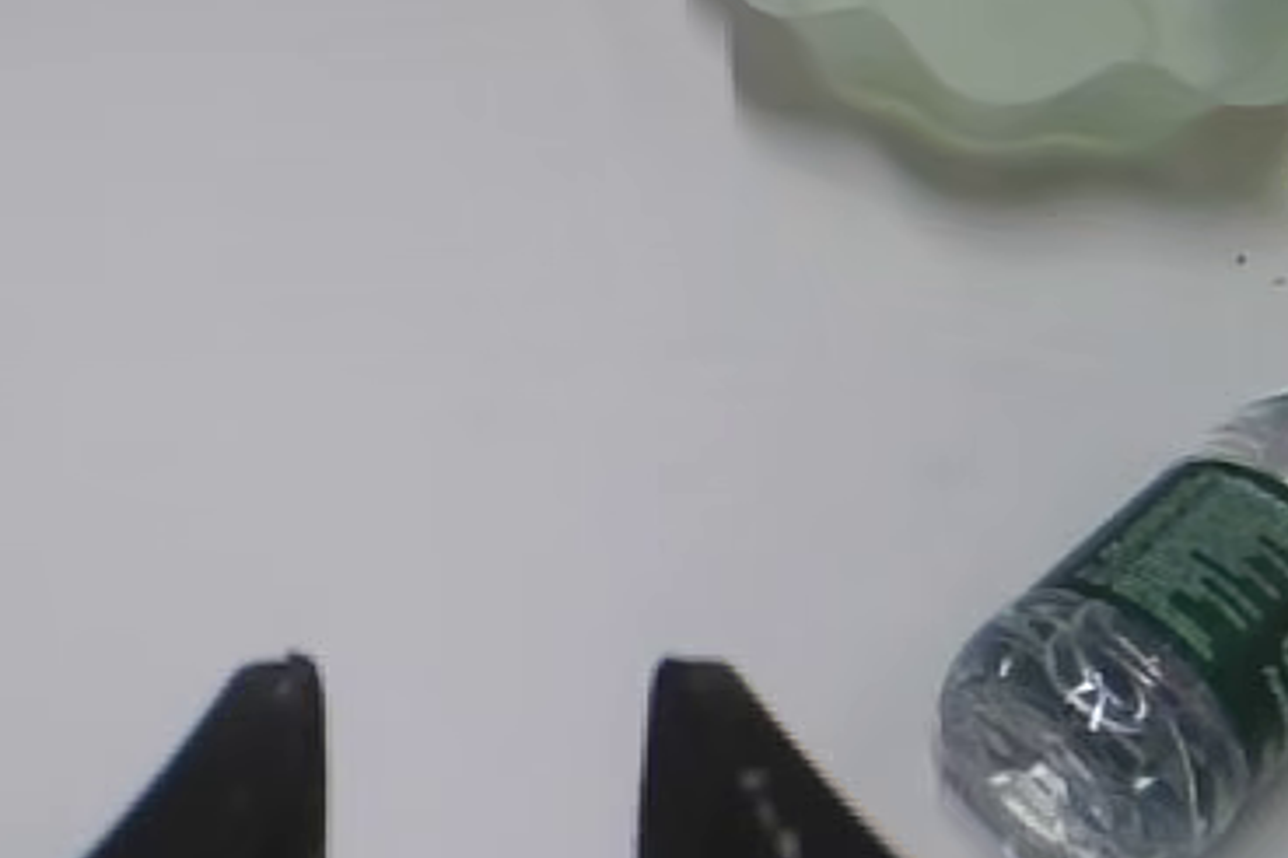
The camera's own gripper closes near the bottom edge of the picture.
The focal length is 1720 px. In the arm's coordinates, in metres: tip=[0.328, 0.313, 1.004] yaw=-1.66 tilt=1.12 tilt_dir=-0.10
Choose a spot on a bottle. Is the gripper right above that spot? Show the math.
Bottle: at (1212, 642)
Going straight down, the gripper lands: below the picture
Error right in the picture ≈ 0.151 m
Error up in the picture ≈ 0.132 m
Picture right, in the arm's axes = (cos(yaw), sin(yaw)) = (cos(-1.66), sin(-1.66)) = (-0.089, -0.996)
Picture up, in the arm's axes = (-sin(yaw), cos(yaw)) = (0.996, -0.089)
Move = error right * picture right + error up * picture up = 0.151 * (-0.089, -0.996) + 0.132 * (0.996, -0.089) = (0.118, -0.162) m
New position = tip + move = (0.328, 0.313) + (0.118, -0.162) = (0.446, 0.151) m
Length of the move = sqrt(0.118^2 + (-0.162)^2) = 0.200 m
Lined up (within 0.02 m)? 0.200 >= 0.02, so no
